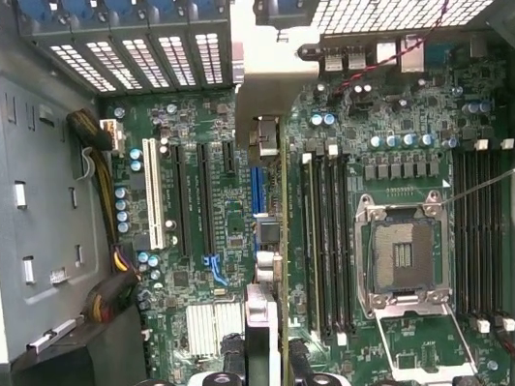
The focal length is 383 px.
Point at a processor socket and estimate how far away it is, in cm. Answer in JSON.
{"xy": [402, 252], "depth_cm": 31.0}
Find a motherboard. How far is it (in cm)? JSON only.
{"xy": [185, 280], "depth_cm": 31.2}
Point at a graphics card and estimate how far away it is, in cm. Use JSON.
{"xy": [261, 319], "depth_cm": 13.4}
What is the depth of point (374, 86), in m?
0.30
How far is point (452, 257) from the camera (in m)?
0.31
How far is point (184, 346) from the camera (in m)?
0.32
